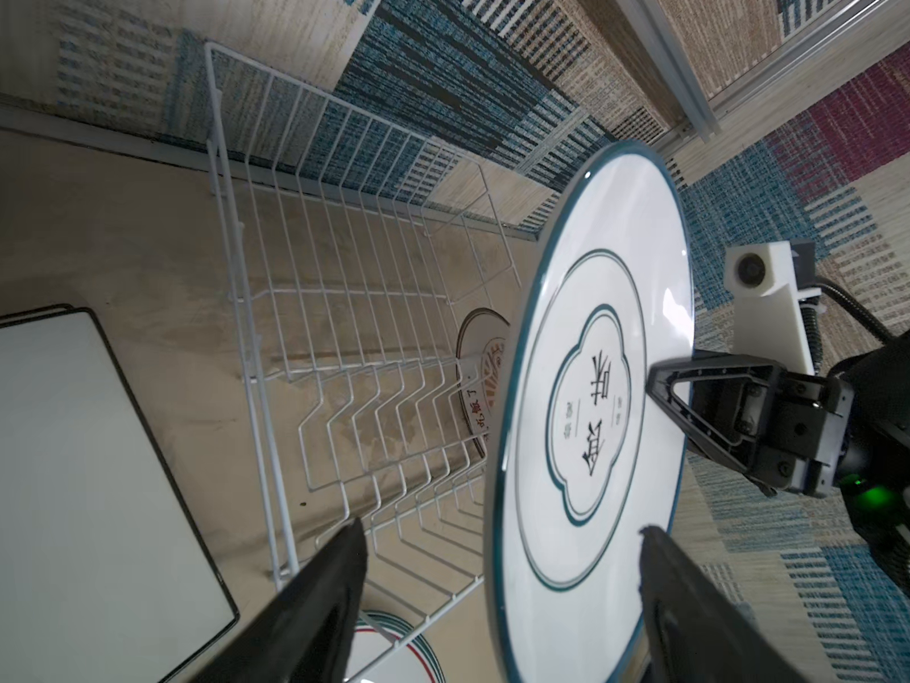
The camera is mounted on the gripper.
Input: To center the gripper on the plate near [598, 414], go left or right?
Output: right
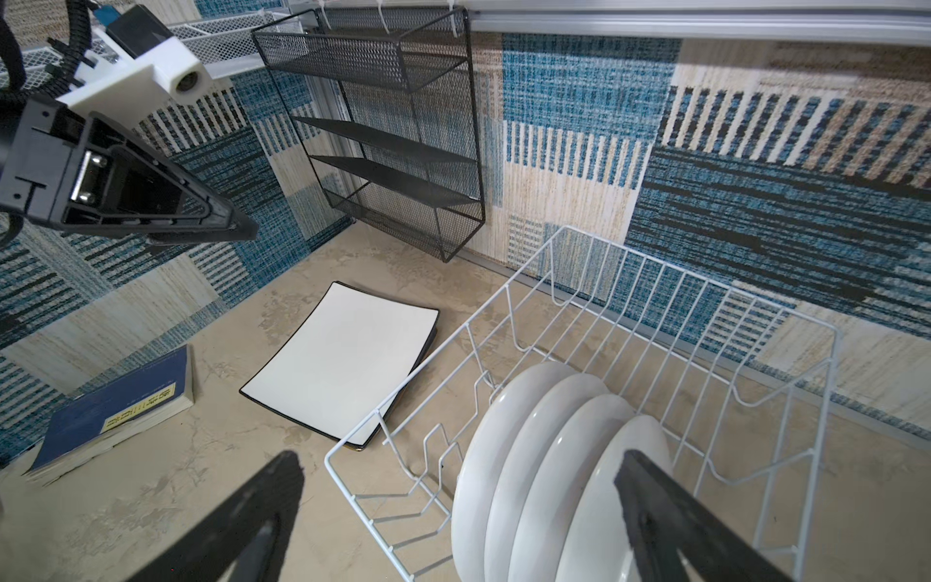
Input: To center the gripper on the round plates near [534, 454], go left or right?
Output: right
